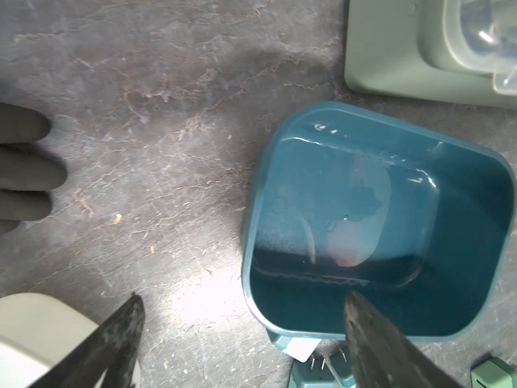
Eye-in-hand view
1. State the distance between the gripper fingertips and the dark teal plastic tray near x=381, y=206.
A) 35.3 centimetres B) 21.5 centimetres
B
